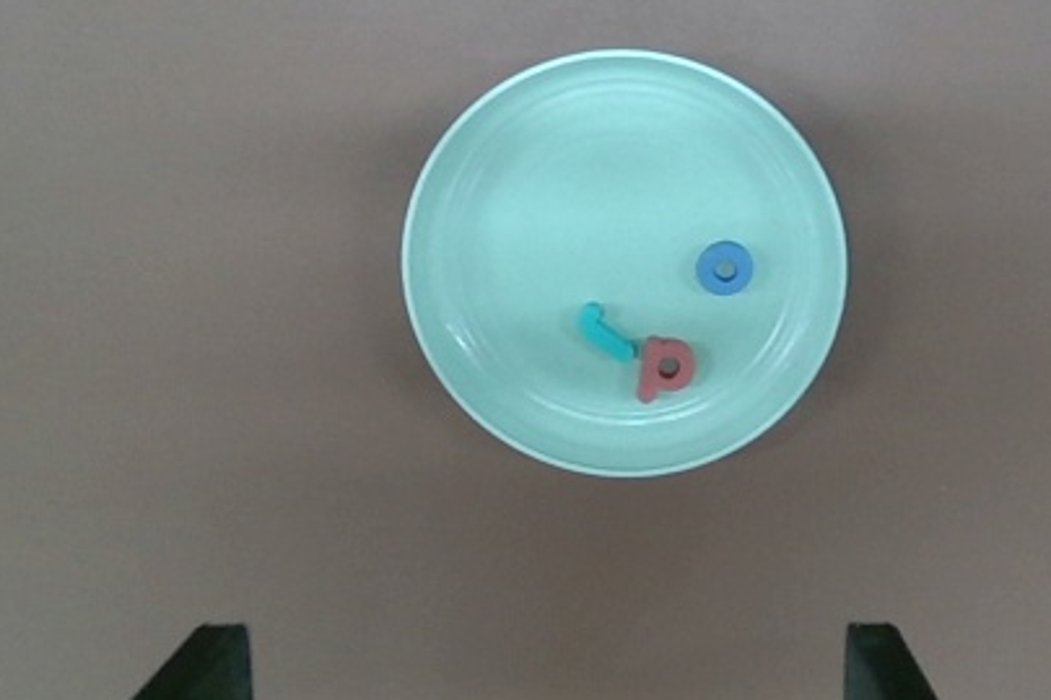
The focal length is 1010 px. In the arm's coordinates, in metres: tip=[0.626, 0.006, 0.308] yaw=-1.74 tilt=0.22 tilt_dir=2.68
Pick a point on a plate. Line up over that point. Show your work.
Plate: at (574, 195)
Going straight down, the gripper lands at: (633, 201)
Error right in the image ~ -0.027 m
Error up in the image ~ 0.004 m
Image right, in the arm's axes = (cos(yaw), sin(yaw)) = (cos(-1.74), sin(-1.74)) = (-0.168, -0.986)
Image up, in the arm's axes = (-sin(yaw), cos(yaw)) = (0.986, -0.168)
Move = error right * image right + error up * image up = -0.027 * (-0.168, -0.986) + 0.004 * (0.986, -0.168) = (0.008, 0.026) m
Goal = tip + move = (0.626, 0.006) + (0.008, 0.026) = (0.634, 0.032) m
Distance to move = sqrt(0.008**2 + 0.026**2) = 0.027 m
Lined up to begin with (within 0.02 m)? 0.027 >= 0.02, so no
